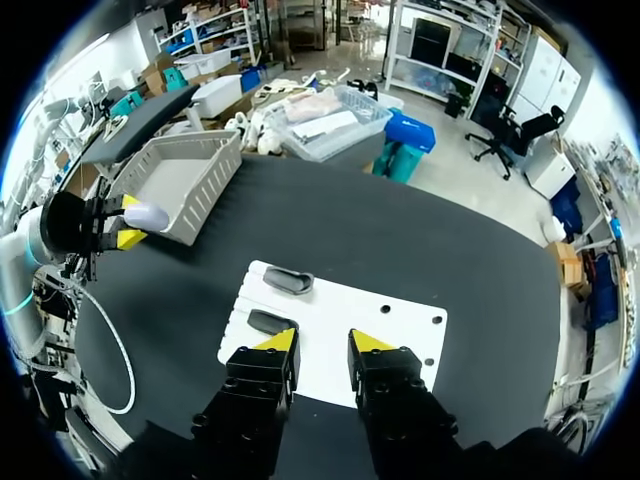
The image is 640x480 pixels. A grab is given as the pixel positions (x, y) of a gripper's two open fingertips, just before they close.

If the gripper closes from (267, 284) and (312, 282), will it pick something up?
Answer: No

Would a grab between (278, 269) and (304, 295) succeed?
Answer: No

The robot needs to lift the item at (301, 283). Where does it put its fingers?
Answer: [[284, 300], [295, 267]]

